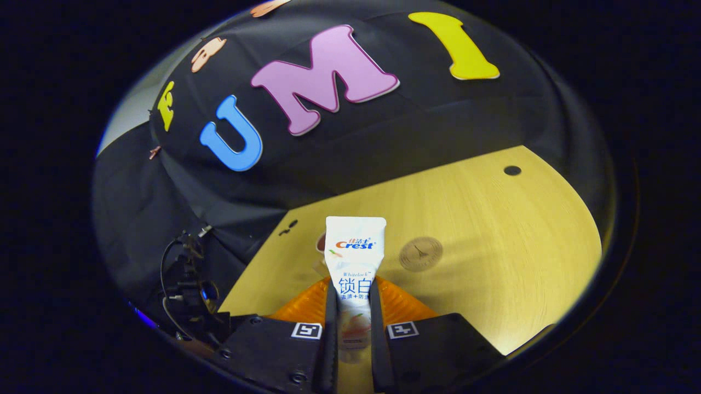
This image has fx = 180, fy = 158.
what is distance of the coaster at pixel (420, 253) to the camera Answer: around 31.1 cm
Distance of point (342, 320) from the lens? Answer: around 9.7 cm
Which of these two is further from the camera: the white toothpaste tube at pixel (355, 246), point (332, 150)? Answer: point (332, 150)
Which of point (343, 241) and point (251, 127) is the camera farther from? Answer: point (251, 127)
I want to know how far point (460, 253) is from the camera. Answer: around 26.1 cm
